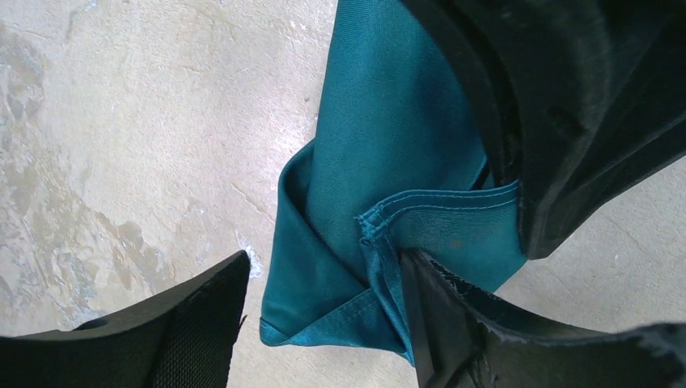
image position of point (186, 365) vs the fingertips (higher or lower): lower
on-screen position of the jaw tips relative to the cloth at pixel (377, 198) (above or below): below
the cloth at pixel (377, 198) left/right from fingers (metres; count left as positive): -0.02
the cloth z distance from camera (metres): 0.15
